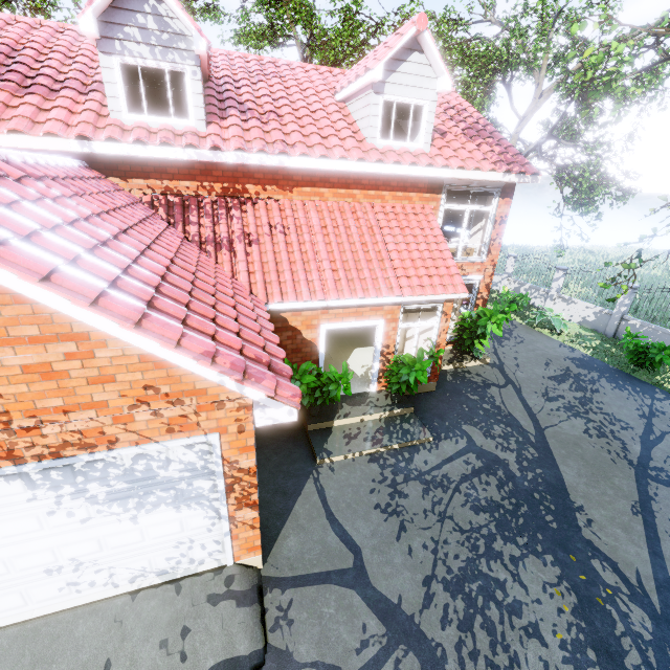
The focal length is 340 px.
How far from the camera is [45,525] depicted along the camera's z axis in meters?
4.07

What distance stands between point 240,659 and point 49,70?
12224 millimetres

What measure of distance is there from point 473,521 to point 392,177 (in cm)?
875

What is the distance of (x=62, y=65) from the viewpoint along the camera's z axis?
27.0 feet

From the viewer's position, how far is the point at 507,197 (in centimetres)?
1102

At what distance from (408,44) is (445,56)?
27.2 ft

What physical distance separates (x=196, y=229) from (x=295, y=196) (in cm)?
278

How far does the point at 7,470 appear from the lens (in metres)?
3.53

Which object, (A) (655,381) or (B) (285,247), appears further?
(A) (655,381)

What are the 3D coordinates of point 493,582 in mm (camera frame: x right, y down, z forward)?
(2585, 4036, 5461)

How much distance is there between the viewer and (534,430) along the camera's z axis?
9047 mm

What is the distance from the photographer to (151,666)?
4223mm

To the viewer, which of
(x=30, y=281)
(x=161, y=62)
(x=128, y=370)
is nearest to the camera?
(x=30, y=281)

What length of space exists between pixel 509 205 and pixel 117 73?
11204 mm

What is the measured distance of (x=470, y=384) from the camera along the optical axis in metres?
11.1

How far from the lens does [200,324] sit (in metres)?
4.00

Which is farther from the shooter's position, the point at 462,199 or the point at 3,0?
the point at 3,0

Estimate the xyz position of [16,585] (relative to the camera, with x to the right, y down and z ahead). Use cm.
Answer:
(-409, 321, 429)

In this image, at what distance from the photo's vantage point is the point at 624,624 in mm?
5012

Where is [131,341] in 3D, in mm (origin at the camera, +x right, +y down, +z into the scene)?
(-1907, 64, 3137)

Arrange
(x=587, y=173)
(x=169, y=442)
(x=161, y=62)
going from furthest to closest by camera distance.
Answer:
(x=587, y=173) > (x=161, y=62) > (x=169, y=442)

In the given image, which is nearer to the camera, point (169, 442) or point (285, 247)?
point (169, 442)

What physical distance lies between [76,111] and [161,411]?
7504 mm
